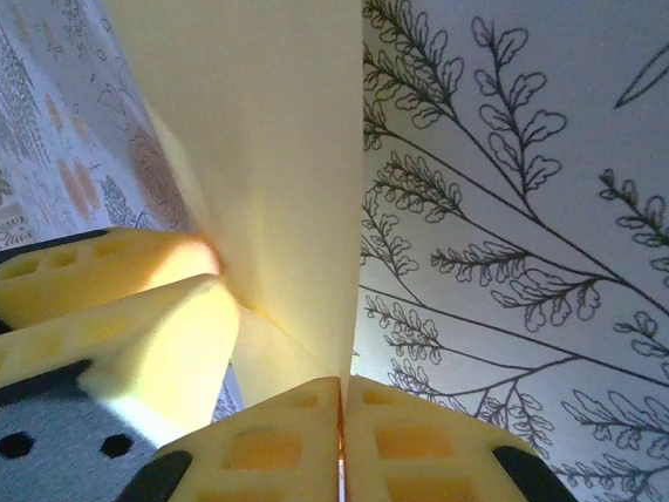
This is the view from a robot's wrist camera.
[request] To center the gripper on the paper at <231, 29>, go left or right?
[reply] left
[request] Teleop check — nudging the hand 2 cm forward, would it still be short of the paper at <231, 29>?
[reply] yes
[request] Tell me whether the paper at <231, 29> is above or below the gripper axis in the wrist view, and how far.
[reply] 6.8 cm up
